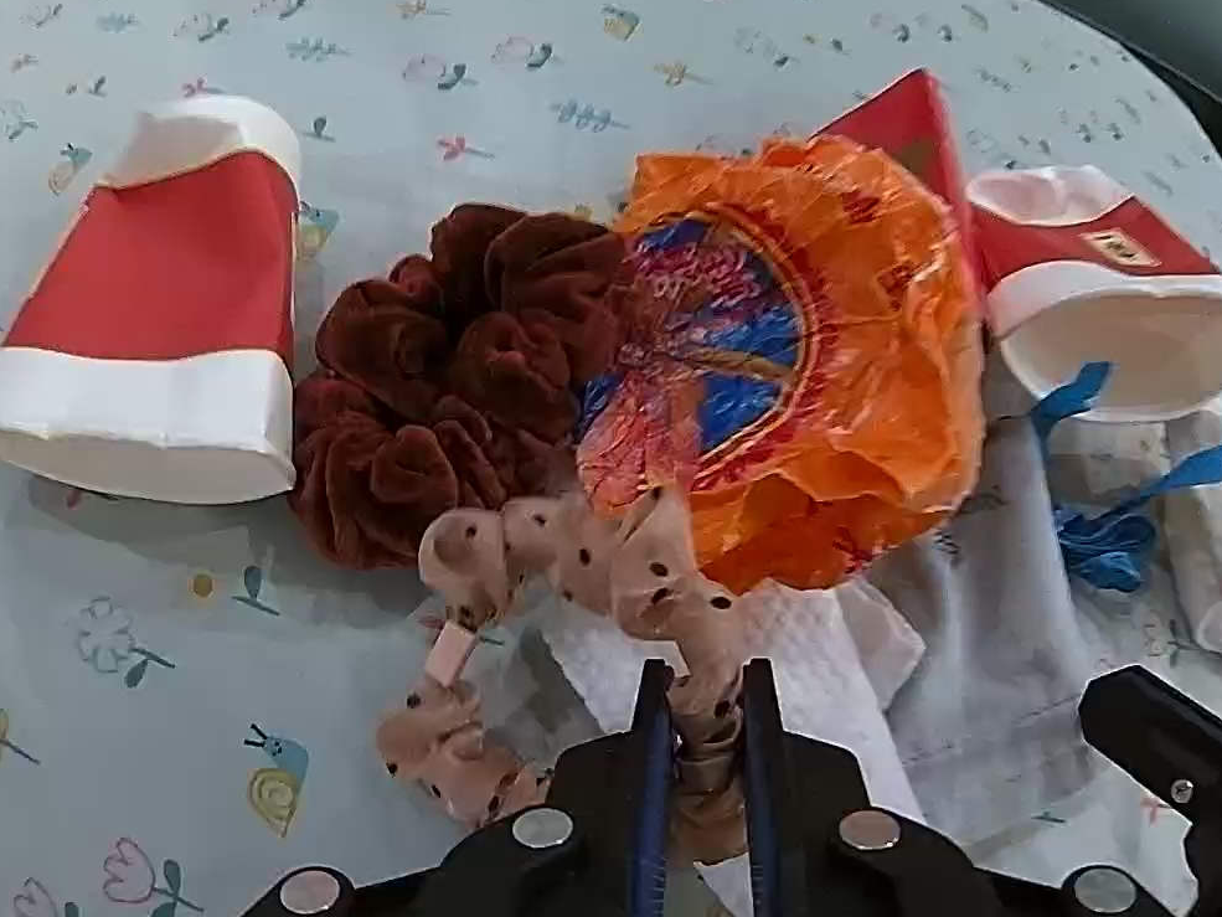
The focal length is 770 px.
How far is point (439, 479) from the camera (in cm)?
13.6
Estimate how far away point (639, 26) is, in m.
0.237
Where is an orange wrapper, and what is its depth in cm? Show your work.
Pixel: (797, 367)
Endpoints: (614, 367), (980, 360)
Span in pixels = sqrt((980 - 614)^2 + (367 - 360)^2) = 366 px
Physical span ≈ 7.9 cm
Distance from the camera = focal length * physical span / span in pixels = 770 * 7.9 / 366 = 16.6 cm
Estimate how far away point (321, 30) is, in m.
0.201
